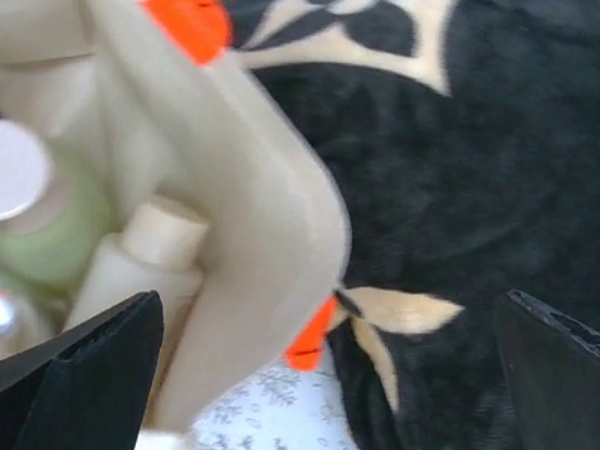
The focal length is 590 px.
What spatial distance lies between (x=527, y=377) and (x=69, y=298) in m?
0.31

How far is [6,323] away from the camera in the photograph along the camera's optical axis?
30.1 centimetres

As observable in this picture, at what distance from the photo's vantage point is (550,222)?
10.22 inches

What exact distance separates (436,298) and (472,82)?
10.7 cm

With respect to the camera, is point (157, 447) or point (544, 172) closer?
point (157, 447)

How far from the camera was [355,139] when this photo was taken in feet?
0.98

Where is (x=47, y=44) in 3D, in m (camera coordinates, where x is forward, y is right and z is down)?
(0.417, -0.177, -0.126)

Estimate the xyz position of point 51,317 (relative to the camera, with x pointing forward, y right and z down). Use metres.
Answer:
(0.351, -0.146, 0.055)

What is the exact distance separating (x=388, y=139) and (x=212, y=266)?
14.6 centimetres

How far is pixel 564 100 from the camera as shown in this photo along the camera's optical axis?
261 millimetres

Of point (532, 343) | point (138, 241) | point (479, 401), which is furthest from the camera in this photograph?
point (138, 241)

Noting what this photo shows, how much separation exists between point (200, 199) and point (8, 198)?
126mm

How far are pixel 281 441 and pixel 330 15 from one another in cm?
30.8

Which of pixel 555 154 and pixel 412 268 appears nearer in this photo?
pixel 555 154

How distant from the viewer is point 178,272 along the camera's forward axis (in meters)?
0.36

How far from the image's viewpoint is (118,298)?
0.35m

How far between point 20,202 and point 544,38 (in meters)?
0.26

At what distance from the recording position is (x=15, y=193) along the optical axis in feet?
0.90

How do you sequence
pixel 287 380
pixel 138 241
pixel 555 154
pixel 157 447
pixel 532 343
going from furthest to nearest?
pixel 287 380, pixel 138 241, pixel 555 154, pixel 157 447, pixel 532 343

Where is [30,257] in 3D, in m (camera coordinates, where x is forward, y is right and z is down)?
(0.332, -0.150, 0.018)

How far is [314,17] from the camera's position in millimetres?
328

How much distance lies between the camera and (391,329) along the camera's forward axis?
12.83 inches

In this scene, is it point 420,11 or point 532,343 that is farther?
point 420,11
